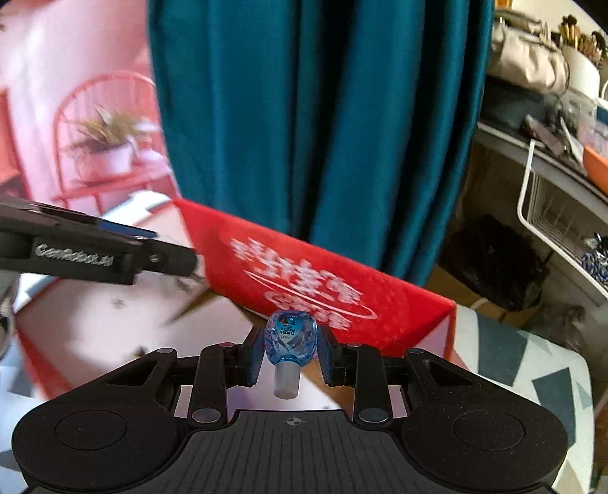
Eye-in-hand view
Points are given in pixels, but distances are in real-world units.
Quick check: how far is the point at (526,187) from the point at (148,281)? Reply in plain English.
Straight-line distance, the point at (526,187) to the point at (148,281): 481 mm.
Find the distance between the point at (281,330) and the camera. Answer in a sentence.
The range from the camera to the point at (281,330) is 132 mm.
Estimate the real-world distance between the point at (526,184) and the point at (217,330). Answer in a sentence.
Going straight from the point at (526,184) to the point at (217,330) covers 424 mm.
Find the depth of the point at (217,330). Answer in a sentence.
The z-distance from the camera to the point at (217,330) is 272 mm.
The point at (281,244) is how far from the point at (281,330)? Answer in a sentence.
distance from the point at (281,330) to the point at (281,244) is roughly 125 mm
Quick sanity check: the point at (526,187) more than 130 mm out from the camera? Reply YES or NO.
YES.
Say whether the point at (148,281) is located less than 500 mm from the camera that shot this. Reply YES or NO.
YES.
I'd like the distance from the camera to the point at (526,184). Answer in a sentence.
The distance from the camera to the point at (526,184) is 270 mm.
